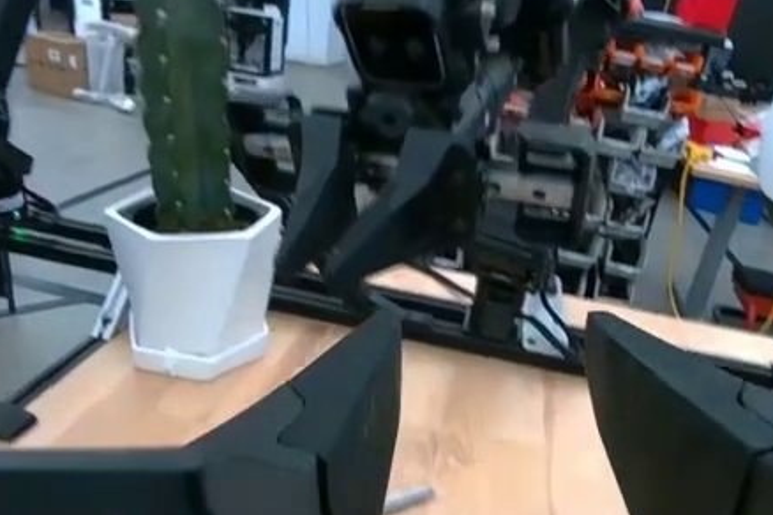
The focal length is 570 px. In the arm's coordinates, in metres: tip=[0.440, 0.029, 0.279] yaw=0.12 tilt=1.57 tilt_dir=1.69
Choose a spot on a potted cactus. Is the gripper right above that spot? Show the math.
Potted cactus: at (186, 126)
Spot straight below the gripper: below the picture
Gap right in the picture ~ -0.203 m
Gap up in the picture ~ 0.350 m
Picture right, in the arm's axes = (cos(yaw), sin(yaw)) = (cos(0.12), sin(0.12)) = (0.993, 0.120)
Picture up, in the arm's axes = (-sin(yaw), cos(yaw)) = (-0.120, 0.993)
Move = gap right * picture right + gap up * picture up = -0.203 * (0.993, 0.120) + 0.350 * (-0.120, 0.993) = (-0.244, 0.323) m
New position = tip + move = (0.440, 0.029) + (-0.244, 0.323) = (0.196, 0.352) m
Distance to move = sqrt((-0.244)**2 + 0.323**2) = 0.405 m
Lined up (within 0.02 m)? 0.405 >= 0.02, so no
